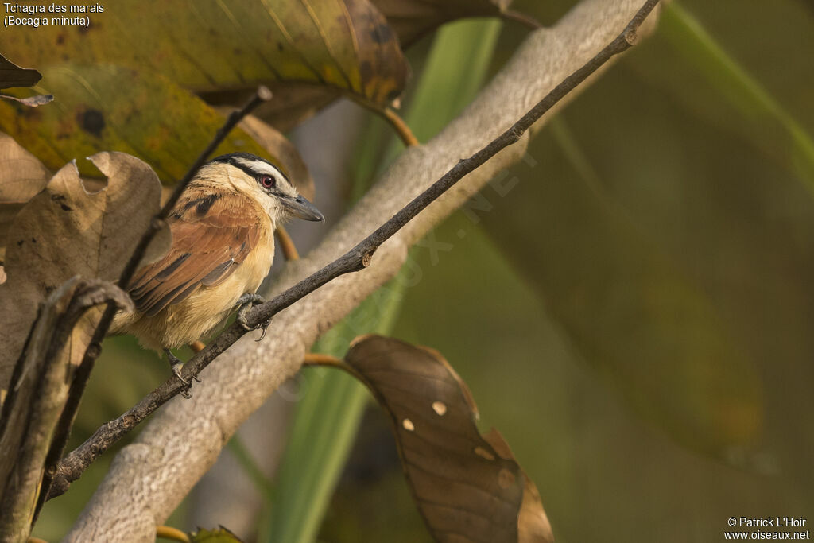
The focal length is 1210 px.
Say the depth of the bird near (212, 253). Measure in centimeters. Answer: Looks like 51.7 cm.
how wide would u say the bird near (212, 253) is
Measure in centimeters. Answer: I'd put it at 6.2 cm.
